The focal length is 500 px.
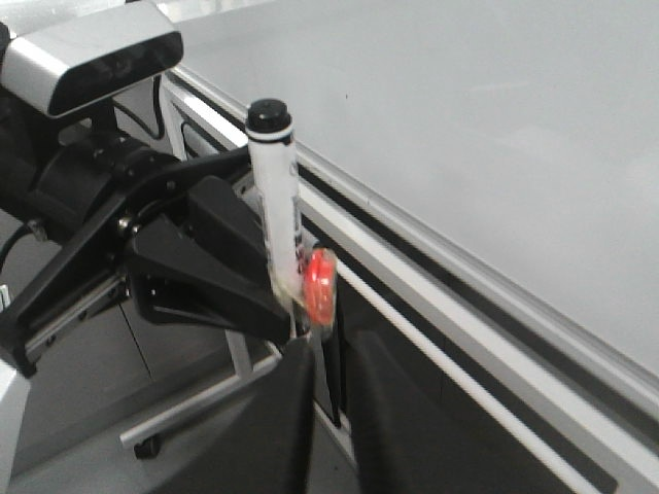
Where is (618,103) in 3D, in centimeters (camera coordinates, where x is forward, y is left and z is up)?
(19.7, -11.0, 5.2)

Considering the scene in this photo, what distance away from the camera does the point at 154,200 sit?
0.730ft

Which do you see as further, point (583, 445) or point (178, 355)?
point (178, 355)

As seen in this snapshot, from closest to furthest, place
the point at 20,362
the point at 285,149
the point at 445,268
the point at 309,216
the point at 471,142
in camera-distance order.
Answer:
1. the point at 285,149
2. the point at 20,362
3. the point at 471,142
4. the point at 445,268
5. the point at 309,216

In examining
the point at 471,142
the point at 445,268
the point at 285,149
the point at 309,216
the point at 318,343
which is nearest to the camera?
the point at 318,343

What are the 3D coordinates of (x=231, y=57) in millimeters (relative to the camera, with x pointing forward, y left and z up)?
(472, 96, 167)

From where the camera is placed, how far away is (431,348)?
0.366m

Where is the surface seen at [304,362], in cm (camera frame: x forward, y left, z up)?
(9.6, 0.6, -2.4)

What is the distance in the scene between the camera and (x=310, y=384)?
90mm

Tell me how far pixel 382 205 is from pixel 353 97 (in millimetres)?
75

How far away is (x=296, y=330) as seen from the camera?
0.672 ft

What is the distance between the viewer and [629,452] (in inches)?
9.65

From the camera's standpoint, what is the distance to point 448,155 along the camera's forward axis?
0.280 m

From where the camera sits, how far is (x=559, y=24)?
205 millimetres

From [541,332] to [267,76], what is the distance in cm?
29.5

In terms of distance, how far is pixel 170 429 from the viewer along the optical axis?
107.0cm

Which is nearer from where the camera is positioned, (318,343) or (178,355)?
(318,343)

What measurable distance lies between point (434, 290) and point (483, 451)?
0.274m

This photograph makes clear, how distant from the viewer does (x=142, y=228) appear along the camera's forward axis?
21.2cm

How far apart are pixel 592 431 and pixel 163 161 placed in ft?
0.817

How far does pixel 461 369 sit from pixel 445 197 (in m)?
0.129

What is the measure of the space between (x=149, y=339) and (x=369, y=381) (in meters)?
1.130

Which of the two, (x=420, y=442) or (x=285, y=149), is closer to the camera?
(x=420, y=442)
